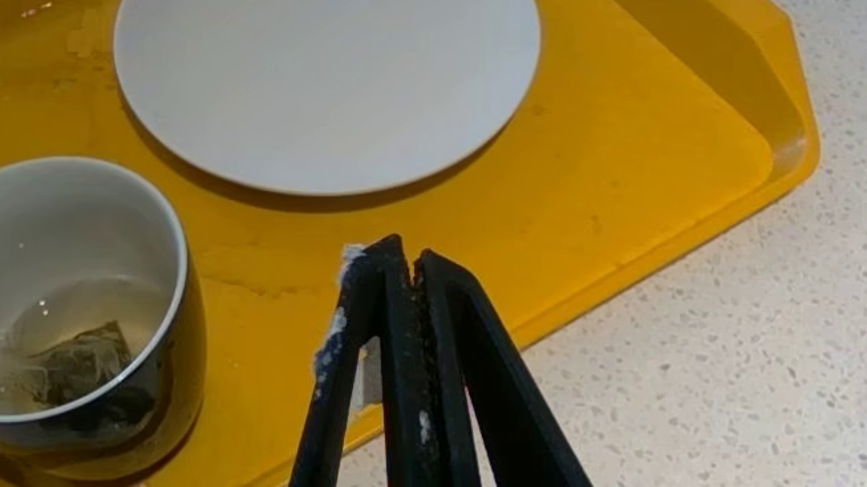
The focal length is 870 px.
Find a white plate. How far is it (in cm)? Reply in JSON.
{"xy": [325, 48], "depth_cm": 42.2}
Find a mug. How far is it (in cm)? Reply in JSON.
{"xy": [48, 231], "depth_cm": 29.4}
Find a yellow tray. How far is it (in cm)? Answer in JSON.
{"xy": [656, 141], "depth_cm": 40.3}
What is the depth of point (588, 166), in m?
0.40
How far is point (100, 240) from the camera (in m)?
0.30
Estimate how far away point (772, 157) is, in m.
0.40
